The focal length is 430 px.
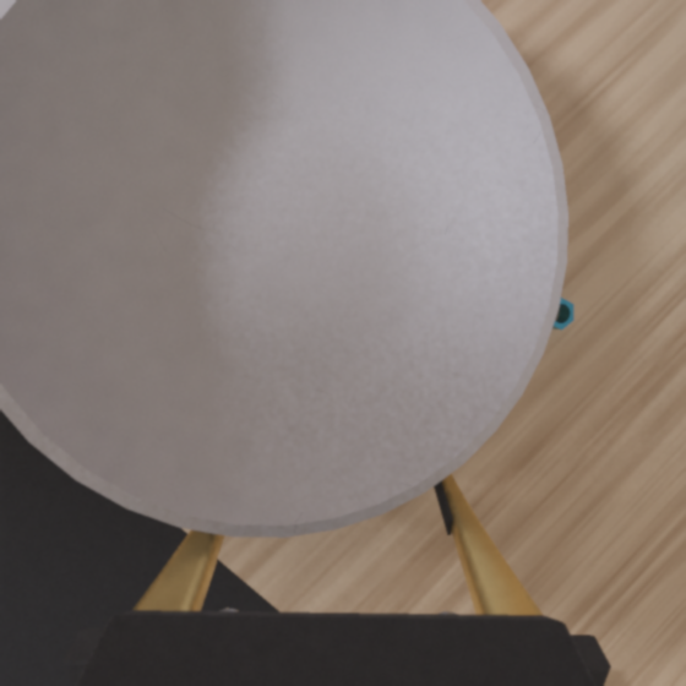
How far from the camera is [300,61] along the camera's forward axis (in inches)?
4.39

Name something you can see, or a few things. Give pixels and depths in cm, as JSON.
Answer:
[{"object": "nut", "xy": [564, 315], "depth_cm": 14.7}, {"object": "bowl", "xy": [270, 250], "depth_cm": 12.1}]

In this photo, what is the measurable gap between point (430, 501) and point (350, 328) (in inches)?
2.65

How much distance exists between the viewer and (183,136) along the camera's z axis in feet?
0.37

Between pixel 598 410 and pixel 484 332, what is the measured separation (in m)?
0.07

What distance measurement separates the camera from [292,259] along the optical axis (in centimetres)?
12.3

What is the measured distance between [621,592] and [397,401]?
0.13 m

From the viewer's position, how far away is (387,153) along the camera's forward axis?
12.4 centimetres

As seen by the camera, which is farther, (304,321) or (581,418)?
(581,418)

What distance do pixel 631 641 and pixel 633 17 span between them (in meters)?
0.23

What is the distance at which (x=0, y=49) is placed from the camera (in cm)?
8.1

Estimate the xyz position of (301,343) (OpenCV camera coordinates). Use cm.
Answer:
(-1.2, 0.0, 12.6)

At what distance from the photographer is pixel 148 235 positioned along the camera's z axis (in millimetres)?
114

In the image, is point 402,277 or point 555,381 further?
point 555,381

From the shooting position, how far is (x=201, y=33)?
102 mm

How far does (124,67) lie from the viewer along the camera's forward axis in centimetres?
9.8

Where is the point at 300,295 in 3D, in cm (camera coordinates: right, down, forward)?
(-1.2, -1.4, 12.5)

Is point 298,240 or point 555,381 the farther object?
point 555,381
